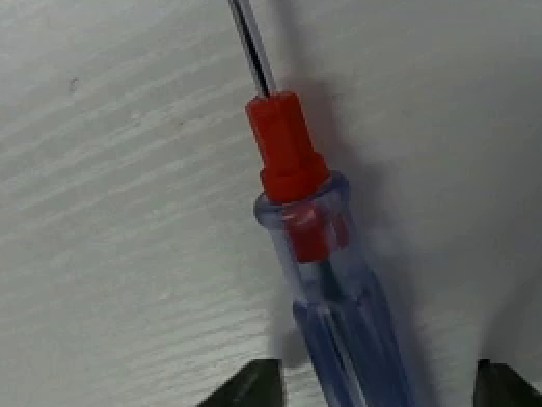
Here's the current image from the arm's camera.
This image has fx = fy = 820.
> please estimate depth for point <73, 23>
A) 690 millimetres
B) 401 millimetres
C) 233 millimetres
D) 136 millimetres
D)
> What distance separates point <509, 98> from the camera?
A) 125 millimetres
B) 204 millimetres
A)
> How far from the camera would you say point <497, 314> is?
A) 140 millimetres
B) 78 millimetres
A)
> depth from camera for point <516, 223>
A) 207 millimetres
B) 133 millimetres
B)
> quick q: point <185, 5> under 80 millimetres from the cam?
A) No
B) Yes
A)
